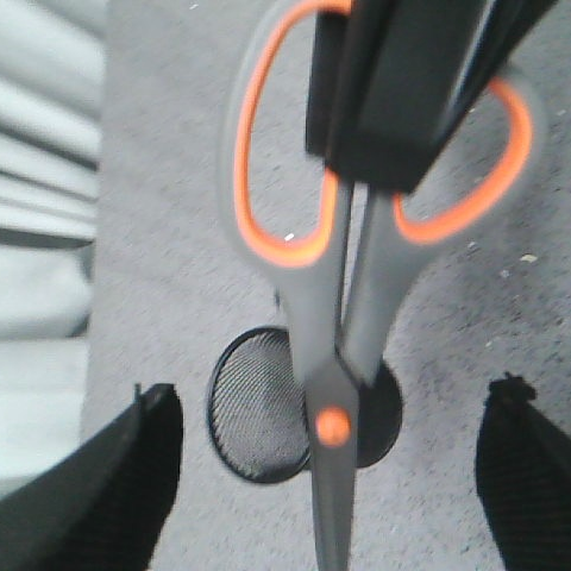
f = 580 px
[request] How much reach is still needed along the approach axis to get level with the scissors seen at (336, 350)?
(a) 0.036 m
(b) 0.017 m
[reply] a
